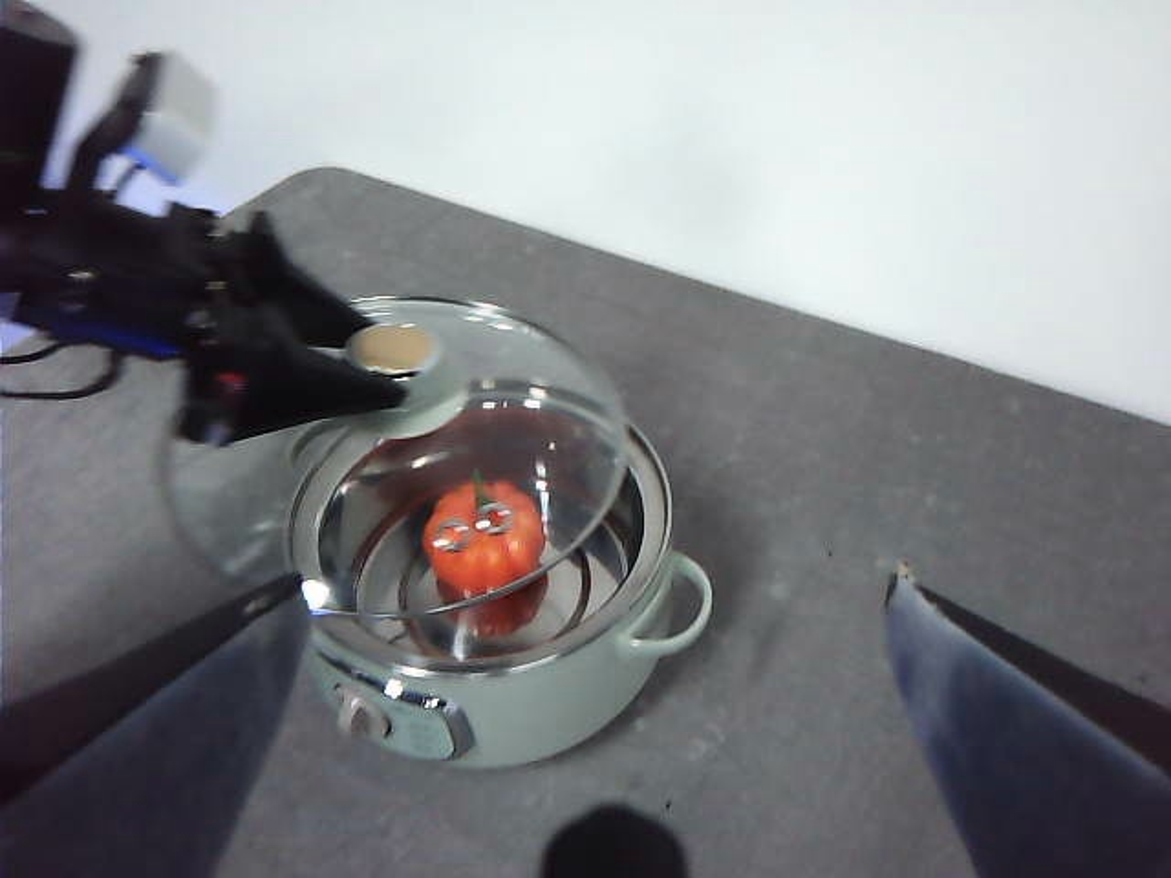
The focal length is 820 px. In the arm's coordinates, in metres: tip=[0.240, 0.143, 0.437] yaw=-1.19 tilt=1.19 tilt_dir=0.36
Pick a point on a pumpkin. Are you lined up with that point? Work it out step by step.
Pumpkin: pixel (485, 535)
Going straight down, the gripper lands: below the picture
Offset right in the picture ≈ -0.058 m
Offset up in the picture ≈ 0.264 m
Picture right, in the arm's axes = (cos(yaw), sin(yaw)) = (cos(-1.19), sin(-1.19)) = (0.372, -0.928)
Picture up, in the arm's axes = (-sin(yaw), cos(yaw)) = (0.928, 0.372)
Move = offset right · picture right + offset up · picture up = -0.058 · (0.372, -0.928) + 0.264 · (0.928, 0.372) = (0.223, 0.152) m
New position = tip + move = (0.240, 0.143) + (0.223, 0.152) = (0.463, 0.295) m
Distance to move = √(0.223² + 0.152²) = 0.270 m
Lined up (within 0.02 m)? 0.270 ≥ 0.02, so no
